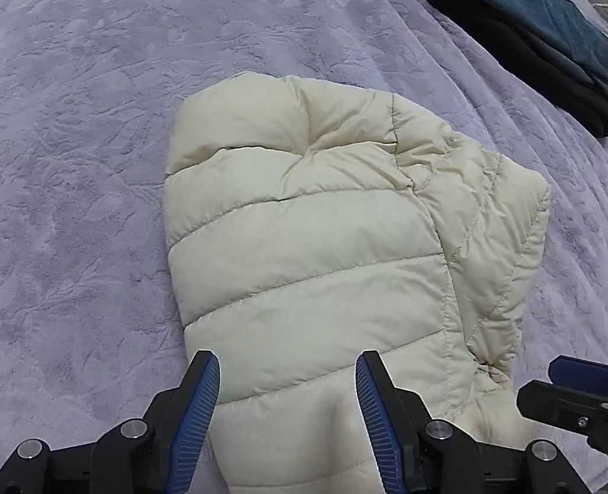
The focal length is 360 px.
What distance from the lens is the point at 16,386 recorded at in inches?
6.86

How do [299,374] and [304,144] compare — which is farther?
[304,144]

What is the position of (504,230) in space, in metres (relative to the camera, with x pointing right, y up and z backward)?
(0.115, 0.011, -0.186)

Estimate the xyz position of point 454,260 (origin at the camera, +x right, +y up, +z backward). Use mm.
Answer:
(81, -7, -184)

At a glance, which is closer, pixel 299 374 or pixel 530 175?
pixel 299 374

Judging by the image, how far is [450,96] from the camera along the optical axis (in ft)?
1.158

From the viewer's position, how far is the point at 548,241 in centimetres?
33.4

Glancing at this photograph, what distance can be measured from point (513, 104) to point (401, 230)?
36.4 centimetres

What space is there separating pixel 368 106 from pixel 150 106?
0.172m

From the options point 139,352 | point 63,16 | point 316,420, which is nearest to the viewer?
point 316,420

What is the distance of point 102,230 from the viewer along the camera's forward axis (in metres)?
0.222

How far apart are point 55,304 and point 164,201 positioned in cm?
11.0

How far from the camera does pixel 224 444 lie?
15.0cm

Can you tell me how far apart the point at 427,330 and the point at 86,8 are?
1.445ft

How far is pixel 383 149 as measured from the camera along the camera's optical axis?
20.1 cm

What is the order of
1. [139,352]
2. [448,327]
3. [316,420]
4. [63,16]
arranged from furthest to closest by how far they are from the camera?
[63,16] → [139,352] → [448,327] → [316,420]

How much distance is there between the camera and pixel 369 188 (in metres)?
0.182

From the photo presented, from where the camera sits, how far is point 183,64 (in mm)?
279

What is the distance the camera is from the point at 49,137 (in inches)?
9.07

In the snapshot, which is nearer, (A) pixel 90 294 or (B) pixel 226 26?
(A) pixel 90 294

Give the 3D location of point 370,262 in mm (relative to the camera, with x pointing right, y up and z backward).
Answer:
(31, -7, -166)

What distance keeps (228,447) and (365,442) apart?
0.209 feet

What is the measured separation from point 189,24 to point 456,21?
375 mm
